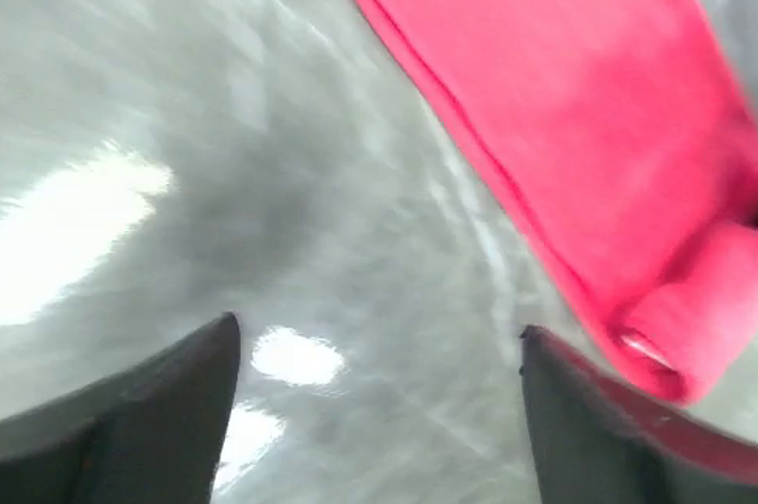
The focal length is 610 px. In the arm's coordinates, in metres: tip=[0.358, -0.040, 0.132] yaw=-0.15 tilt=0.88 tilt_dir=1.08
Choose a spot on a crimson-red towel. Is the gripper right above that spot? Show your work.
Crimson-red towel: at (536, 8)
Where the gripper would land: (289, 285)
Gap right in the image ≈ 0.120 m
Gap up in the image ≈ 0.130 m
Image right, in the arm's axes = (cos(yaw), sin(yaw)) = (cos(-0.15), sin(-0.15)) = (0.989, -0.149)
Image up, in the arm's axes = (-sin(yaw), cos(yaw)) = (0.149, 0.989)
Move = gap right × image right + gap up × image up = 0.120 × (0.989, -0.149) + 0.130 × (0.149, 0.989) = (0.138, 0.111) m
New position = tip + move = (0.358, -0.040) + (0.138, 0.111) = (0.496, 0.071) m
Distance to move = √(0.138² + 0.111²) = 0.177 m
Lined up (within 0.02 m)? 0.177 ≥ 0.02, so no
